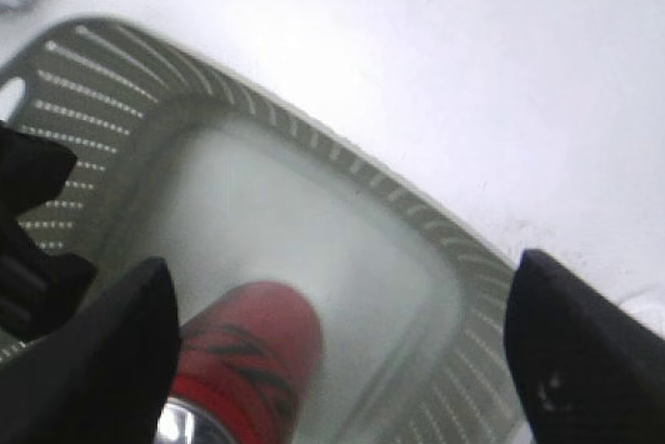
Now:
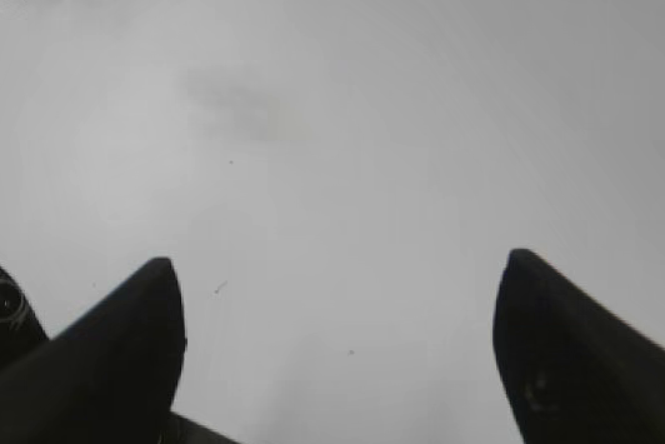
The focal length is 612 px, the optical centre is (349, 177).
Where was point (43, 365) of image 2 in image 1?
on the gripper
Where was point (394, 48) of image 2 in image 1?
out of view
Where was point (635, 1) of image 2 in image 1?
out of view
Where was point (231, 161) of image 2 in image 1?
out of view
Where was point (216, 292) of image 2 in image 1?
out of view
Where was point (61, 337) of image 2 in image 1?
on the gripper
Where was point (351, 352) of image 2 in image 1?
out of view
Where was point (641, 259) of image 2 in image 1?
out of view
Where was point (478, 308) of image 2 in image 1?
out of view
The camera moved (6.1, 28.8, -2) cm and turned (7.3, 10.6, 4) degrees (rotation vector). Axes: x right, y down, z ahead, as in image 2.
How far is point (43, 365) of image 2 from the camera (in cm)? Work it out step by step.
Same point in image 1: it moves with the camera, so can't triangulate
Estimated depth ≈ 8.1 cm
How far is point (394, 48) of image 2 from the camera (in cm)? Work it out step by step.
Same point in image 1: out of view, so can't triangulate
Estimated depth ≈ 32.0 cm
